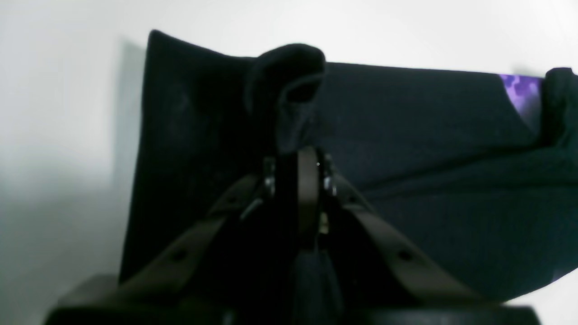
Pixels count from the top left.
Distance of the surface at (317, 138) from the lens?
=> Roughly 158 mm from the viewpoint.
Range to the surface at (356, 116)?
=> It's roughly 167 mm from the lens.
What's the 3D distance the surface at (271, 39) to the surface at (317, 138)?
=> I'd say 82 mm.
is the surface at (294, 25) nearer to camera compared to the surface at (86, 221)
=> Nope
Tell me how far into the scene the surface at (271, 39) sits, measured from the camera.
=> Estimated at 178 mm.
At what distance from the camera does the surface at (50, 233) appear?
=> Somewhere near 134 mm.
Need depth of the surface at (454, 266) from the camera.
=> Somewhere near 164 mm.
